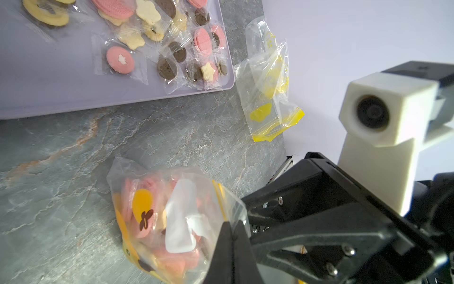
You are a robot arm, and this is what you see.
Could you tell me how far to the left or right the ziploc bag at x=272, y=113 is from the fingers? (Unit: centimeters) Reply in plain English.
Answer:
The TCP must translate sideways to align with the ziploc bag at x=272, y=113, by 11 cm right.
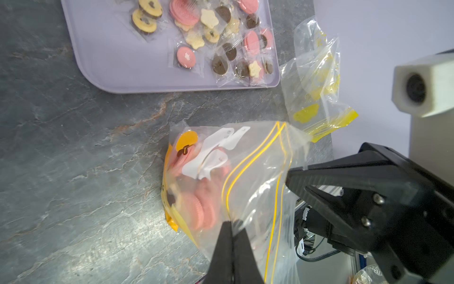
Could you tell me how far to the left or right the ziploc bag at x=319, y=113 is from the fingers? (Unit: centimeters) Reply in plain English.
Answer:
The TCP must translate sideways to align with the ziploc bag at x=319, y=113, by 22 cm right.
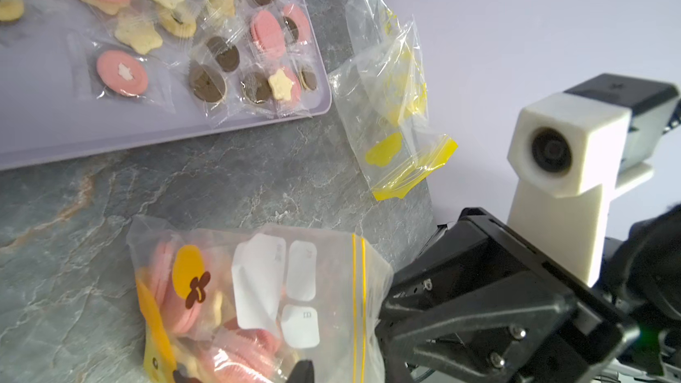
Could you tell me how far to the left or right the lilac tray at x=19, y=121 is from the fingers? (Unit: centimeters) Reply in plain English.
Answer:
The TCP must translate sideways to align with the lilac tray at x=19, y=121, by 20 cm left.
